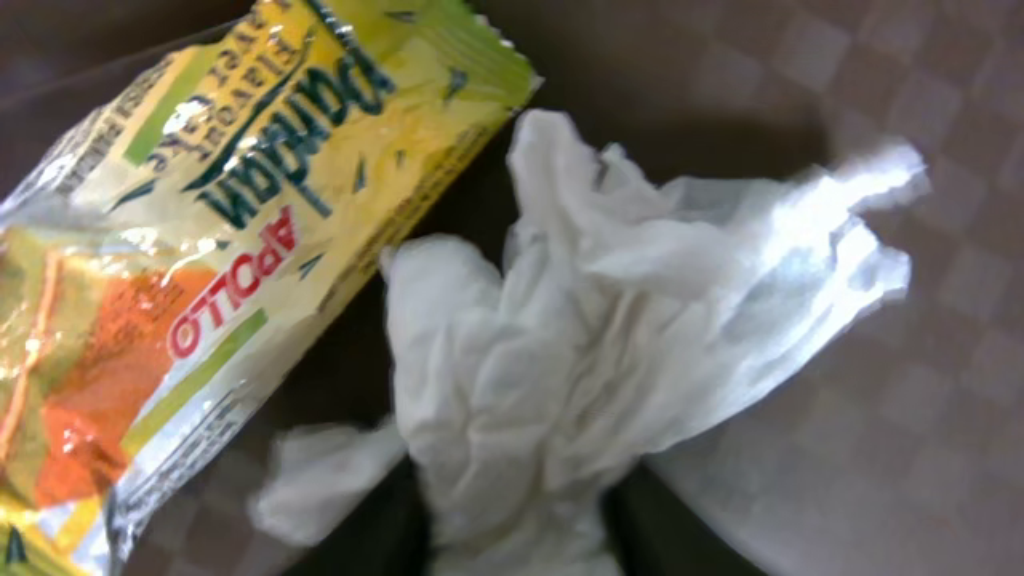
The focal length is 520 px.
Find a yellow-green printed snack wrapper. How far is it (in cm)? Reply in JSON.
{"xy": [200, 218], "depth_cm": 9.0}
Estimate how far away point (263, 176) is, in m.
0.09
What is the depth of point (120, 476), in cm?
9.1
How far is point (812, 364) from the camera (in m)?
0.10
